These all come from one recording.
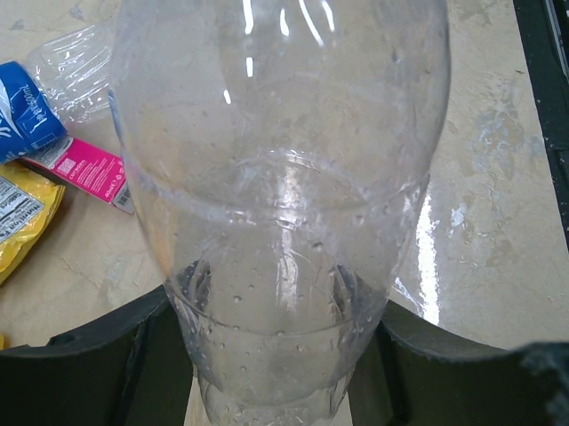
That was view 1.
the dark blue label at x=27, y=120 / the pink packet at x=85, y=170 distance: 5.2 cm
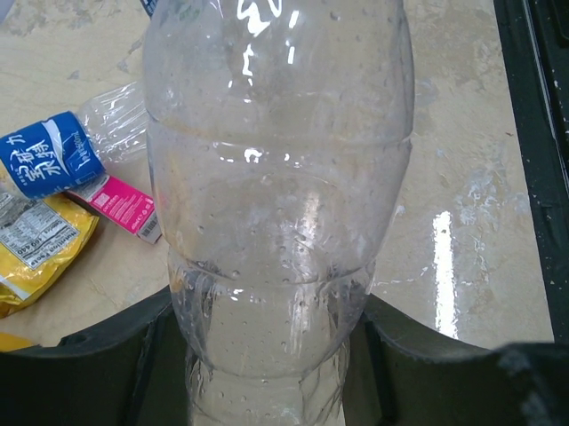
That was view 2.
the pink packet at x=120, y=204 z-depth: 32.0 cm
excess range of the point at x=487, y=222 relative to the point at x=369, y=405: 20.9 cm
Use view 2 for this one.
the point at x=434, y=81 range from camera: 35.8 cm
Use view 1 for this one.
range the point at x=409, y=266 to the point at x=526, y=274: 8.1 cm
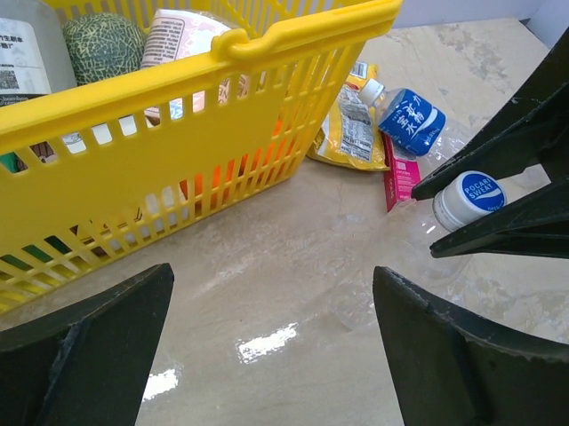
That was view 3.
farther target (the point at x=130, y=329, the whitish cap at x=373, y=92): the whitish cap at x=373, y=92
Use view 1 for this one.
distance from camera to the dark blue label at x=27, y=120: 26.1 cm
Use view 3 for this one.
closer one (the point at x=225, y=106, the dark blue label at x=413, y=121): the point at x=225, y=106
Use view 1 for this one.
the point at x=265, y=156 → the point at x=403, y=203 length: 11.6 cm
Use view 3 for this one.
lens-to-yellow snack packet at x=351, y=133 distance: 46.1 cm
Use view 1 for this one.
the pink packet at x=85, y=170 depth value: 27.8 cm
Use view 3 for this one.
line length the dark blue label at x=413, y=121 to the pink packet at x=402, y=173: 6.6 cm
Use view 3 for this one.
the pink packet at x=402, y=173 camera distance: 44.3 cm
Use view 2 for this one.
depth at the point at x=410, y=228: 30.1 cm
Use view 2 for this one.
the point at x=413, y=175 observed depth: 32.0 cm
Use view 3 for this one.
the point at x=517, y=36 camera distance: 73.4 cm
